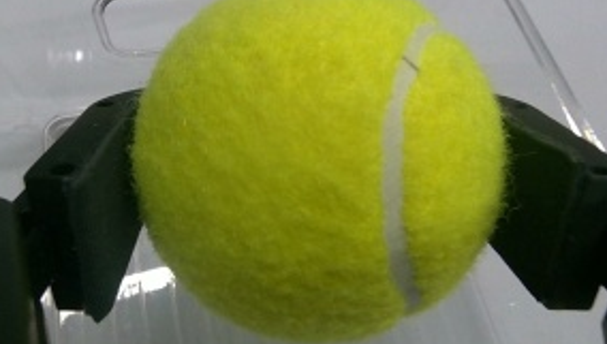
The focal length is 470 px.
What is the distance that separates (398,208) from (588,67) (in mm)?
222

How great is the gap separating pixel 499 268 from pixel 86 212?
6.41 inches

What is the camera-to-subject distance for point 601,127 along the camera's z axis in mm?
226

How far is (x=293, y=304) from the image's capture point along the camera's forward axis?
2.97 inches

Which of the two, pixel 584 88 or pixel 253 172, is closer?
pixel 253 172

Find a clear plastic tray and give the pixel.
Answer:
[505, 24]

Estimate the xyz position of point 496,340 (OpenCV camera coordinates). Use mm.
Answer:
(71, 62, 176)

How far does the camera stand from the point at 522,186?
0.303 ft

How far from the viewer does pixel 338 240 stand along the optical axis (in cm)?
7.0

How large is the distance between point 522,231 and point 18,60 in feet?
0.542

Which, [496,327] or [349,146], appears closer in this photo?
[349,146]

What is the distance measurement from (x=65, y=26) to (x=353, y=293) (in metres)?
0.128

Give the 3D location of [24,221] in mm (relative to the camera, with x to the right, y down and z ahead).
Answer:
(-46, 8, 74)

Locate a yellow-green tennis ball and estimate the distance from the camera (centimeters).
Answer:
(319, 157), 6.8 centimeters

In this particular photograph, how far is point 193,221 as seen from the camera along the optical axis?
7.6 cm

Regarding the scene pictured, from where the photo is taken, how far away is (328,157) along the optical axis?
6.8cm

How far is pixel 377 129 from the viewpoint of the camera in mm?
69

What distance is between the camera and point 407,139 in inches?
2.73

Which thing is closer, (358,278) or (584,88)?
(358,278)
